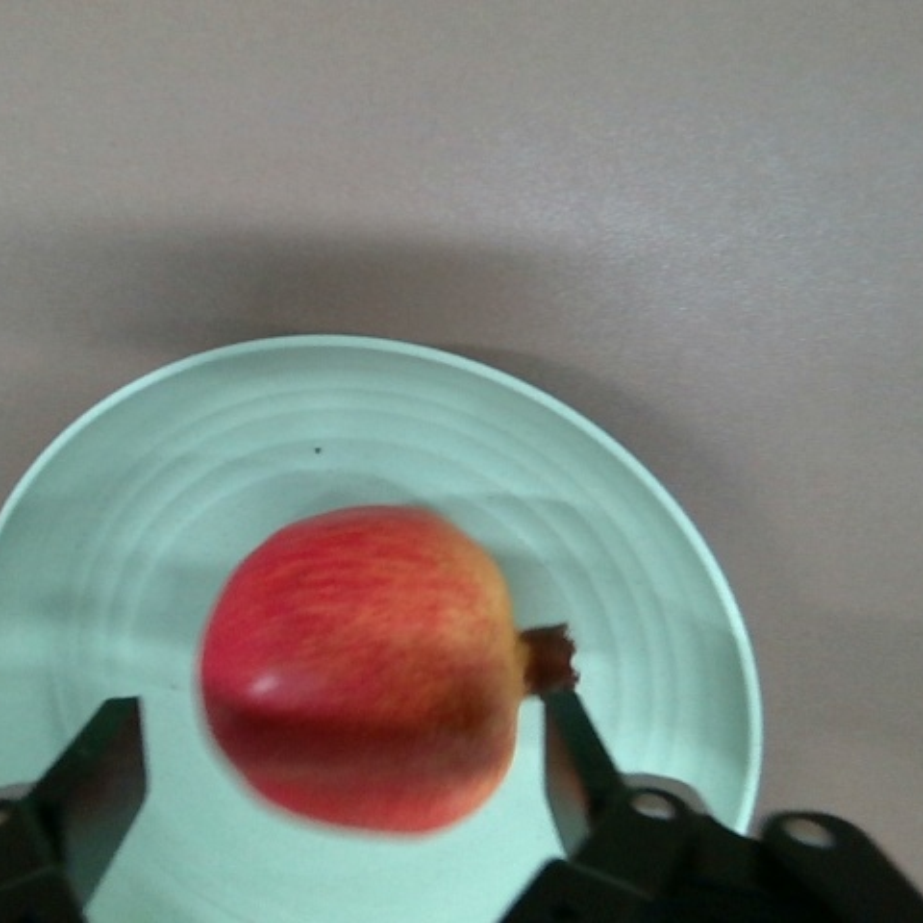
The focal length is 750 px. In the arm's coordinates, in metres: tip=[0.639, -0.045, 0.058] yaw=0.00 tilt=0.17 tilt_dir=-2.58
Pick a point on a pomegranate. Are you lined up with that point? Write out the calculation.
Pomegranate: pixel (362, 664)
Spot straight below the gripper: (346, 735)
Offset right in the image ≈ 0.006 m
Offset up in the image ≈ 0.022 m
Image right, in the arm's axes = (cos(yaw), sin(yaw)) = (cos(0.00), sin(0.00)) = (1.000, 0.000)
Image up, in the arm's axes = (-sin(yaw), cos(yaw)) = (0.000, 1.000)
Move = offset right × image right + offset up × image up = 0.006 × (1.000, 0.000) + 0.022 × (0.000, 1.000) = (0.006, 0.022) m
Goal = tip + move = (0.639, -0.045) + (0.006, 0.022) = (0.645, -0.023) m
Length of the move = √(0.006² + 0.022²) = 0.023 m
Lined up (within 0.02 m)? 0.023 ≥ 0.02, so no
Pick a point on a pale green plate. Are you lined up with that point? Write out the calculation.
Pale green plate: pixel (122, 500)
Spot straight below the gripper: (346, 735)
Offset right in the image ≈ -0.076 m
Offset up in the image ≈ 0.038 m
Image right, in the arm's axes = (cos(yaw), sin(yaw)) = (cos(0.00), sin(0.00)) = (1.000, 0.000)
Image up, in the arm's axes = (-sin(yaw), cos(yaw)) = (0.000, 1.000)
Move = offset right × image right + offset up × image up = -0.076 × (1.000, 0.000) + 0.038 × (0.000, 1.000) = (-0.076, 0.038) m
Goal = tip + move = (0.639, -0.045) + (-0.076, 0.038) = (0.563, -0.007) m
Length of the move = √((-0.076)² + 0.038²) = 0.085 m
Lined up (within 0.02 m)? 0.085 ≥ 0.02, so no
